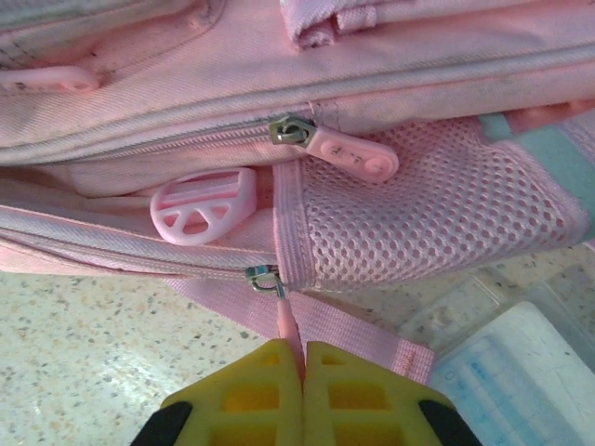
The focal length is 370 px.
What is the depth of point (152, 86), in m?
0.12
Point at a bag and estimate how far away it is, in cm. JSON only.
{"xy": [128, 98], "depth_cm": 11.6}
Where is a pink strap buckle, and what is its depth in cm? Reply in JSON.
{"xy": [197, 208], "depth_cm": 11.1}
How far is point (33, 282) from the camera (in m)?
0.19
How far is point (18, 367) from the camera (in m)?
0.18
